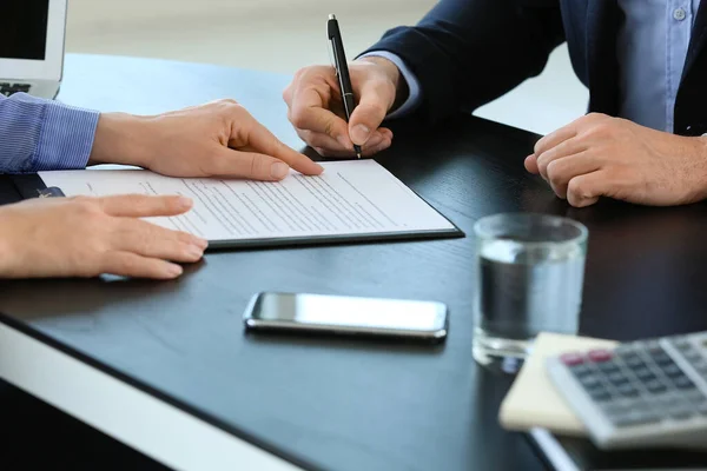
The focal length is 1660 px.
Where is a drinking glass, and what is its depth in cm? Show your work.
Pixel: (526, 284)
Edges: (497, 369), (547, 216)
Apparent size = √((547 - 497)² + (369 - 216)²) = 161 px
True size ≈ 9.8 cm
Depth = focal length × true size / apparent size = 1660 × 9.8 / 161 = 101.0 cm
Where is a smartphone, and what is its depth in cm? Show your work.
Pixel: (348, 316)
Edges: (246, 311), (447, 320)
Apparent size = √((447 - 246)² + (320 - 311)²) = 201 px
True size ≈ 12.8 cm
Depth = focal length × true size / apparent size = 1660 × 12.8 / 201 = 105.7 cm
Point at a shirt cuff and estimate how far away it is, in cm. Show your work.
Pixel: (65, 138)
Edges: (46, 170), (81, 108)
Apparent size = √((81 - 46)² + (170 - 108)²) = 71 px
True size ≈ 5.8 cm
Depth = focal length × true size / apparent size = 1660 × 5.8 / 71 = 135.6 cm
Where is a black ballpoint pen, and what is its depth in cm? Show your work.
Pixel: (342, 70)
Edges: (330, 14), (359, 158)
Apparent size = √((359 - 330)² + (158 - 14)²) = 147 px
True size ≈ 12.7 cm
Depth = focal length × true size / apparent size = 1660 × 12.7 / 147 = 143.4 cm
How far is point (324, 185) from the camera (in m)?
1.311
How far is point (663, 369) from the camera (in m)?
0.917
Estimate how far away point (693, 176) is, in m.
1.281
